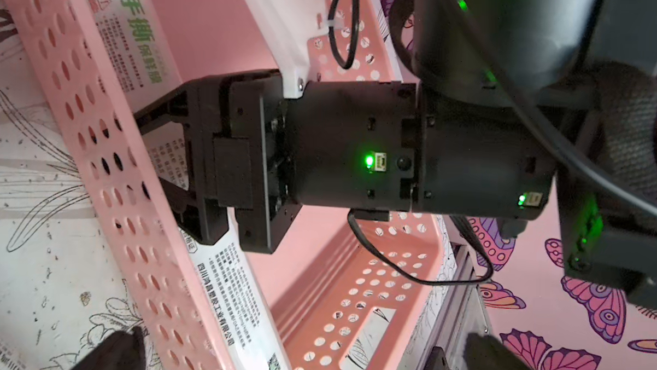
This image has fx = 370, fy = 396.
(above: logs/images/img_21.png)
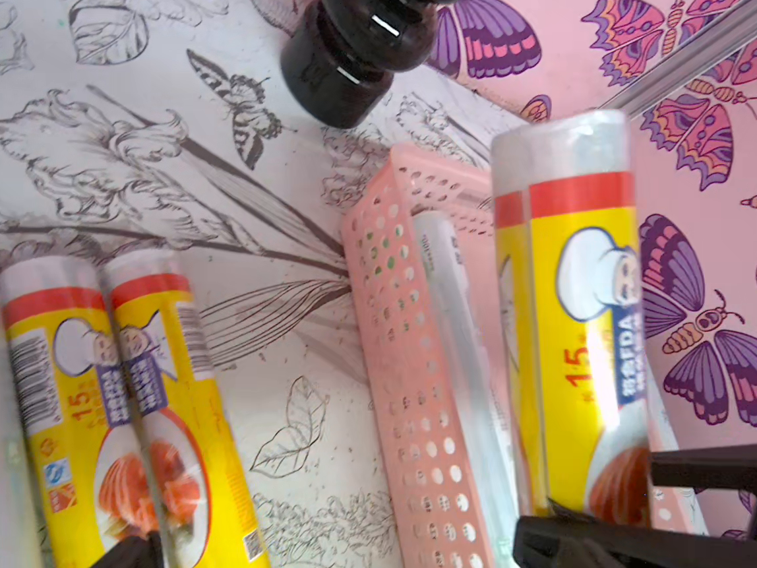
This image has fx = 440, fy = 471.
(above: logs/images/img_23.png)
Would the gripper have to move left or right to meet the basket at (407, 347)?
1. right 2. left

1. right

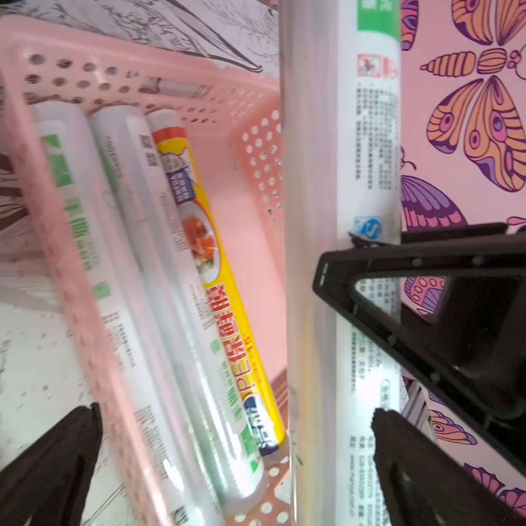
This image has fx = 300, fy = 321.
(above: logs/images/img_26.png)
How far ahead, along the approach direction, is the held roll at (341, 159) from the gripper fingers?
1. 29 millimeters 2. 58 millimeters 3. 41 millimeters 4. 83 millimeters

2. 58 millimeters

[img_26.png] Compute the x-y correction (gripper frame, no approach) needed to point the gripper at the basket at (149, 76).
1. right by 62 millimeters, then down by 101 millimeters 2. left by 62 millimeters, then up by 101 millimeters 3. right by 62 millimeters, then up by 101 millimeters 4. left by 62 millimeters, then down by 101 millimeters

2. left by 62 millimeters, then up by 101 millimeters

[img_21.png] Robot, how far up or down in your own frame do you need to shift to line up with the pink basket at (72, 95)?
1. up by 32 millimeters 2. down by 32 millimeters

1. up by 32 millimeters

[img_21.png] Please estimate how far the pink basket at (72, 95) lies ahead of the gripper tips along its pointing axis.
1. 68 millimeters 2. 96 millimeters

2. 96 millimeters

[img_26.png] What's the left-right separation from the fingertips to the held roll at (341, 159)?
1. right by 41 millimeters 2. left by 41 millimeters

1. right by 41 millimeters

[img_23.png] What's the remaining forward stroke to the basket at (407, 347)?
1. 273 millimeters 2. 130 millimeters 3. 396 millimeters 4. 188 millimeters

4. 188 millimeters

